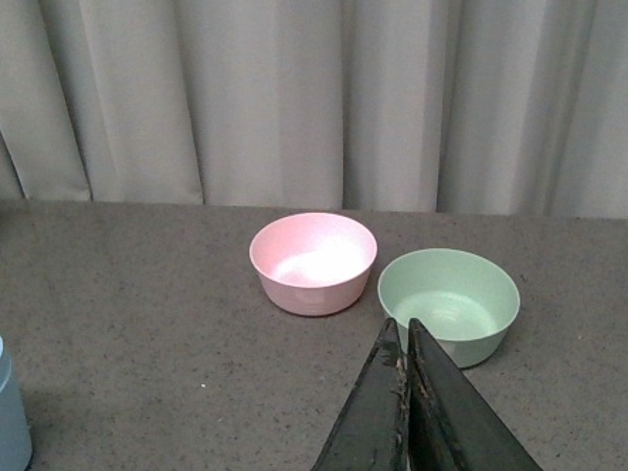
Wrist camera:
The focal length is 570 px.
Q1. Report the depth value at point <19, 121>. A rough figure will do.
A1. 65 centimetres

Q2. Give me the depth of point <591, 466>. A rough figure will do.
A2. 39 centimetres

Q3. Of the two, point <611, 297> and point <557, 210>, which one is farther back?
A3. point <557, 210>

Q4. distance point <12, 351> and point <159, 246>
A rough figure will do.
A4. 18 centimetres

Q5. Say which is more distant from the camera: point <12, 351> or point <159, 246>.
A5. point <159, 246>

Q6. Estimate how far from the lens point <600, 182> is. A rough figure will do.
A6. 66 centimetres

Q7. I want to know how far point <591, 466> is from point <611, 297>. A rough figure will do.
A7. 20 centimetres

